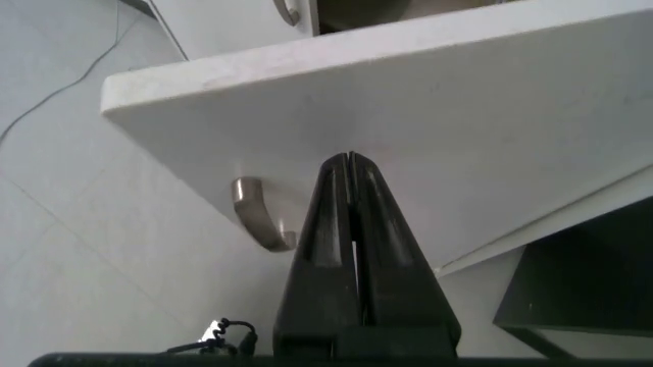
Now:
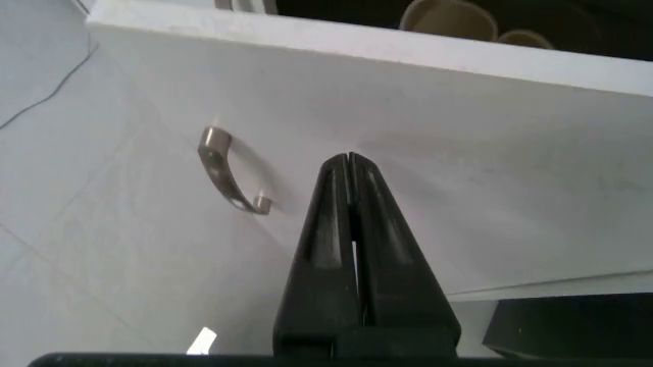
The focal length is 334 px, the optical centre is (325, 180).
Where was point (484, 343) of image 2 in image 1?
[495, 320]
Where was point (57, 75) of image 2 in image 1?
[86, 61]
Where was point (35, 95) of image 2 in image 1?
[65, 79]
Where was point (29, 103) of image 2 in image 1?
[59, 87]
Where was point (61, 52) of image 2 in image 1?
[90, 40]
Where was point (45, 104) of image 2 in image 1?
[74, 88]
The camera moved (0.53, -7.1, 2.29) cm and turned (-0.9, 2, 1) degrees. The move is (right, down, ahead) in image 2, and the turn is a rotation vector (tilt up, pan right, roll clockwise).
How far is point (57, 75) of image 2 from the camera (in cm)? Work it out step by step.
In image 1: (86, 61)
Lens distortion: small
Corrected for the turn = (86, 61) rotated by (0.9, -2, -1) degrees = (64, 56)
Shift in y = 56 - 75 = -19 px
Pixels from centre = 56 - 180 = -124 px
Depth = (focal length * move down - pixels from centre * move ahead) / shift = (334 * (-7.1) - (-124) * 2.29) / (-19) = (-2371.4 - (-283.96)) / (-19) = -2087.44 / (-19) = 109.9 cm
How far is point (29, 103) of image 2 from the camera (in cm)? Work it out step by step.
In image 1: (59, 87)
Lens distortion: small
Corrected for the turn = (59, 87) rotated by (0.9, -2, -1) degrees = (36, 83)
Shift in y = 83 - 103 = -20 px
Pixels from centre = 83 - 180 = -97 px
Depth = (focal length * move down - pixels from centre * move ahead) / shift = (334 * (-7.1) - (-97) * 2.29) / (-20) = (-2371.4 - (-222.13)) / (-20) = -2149.27 / (-20) = 107.5 cm
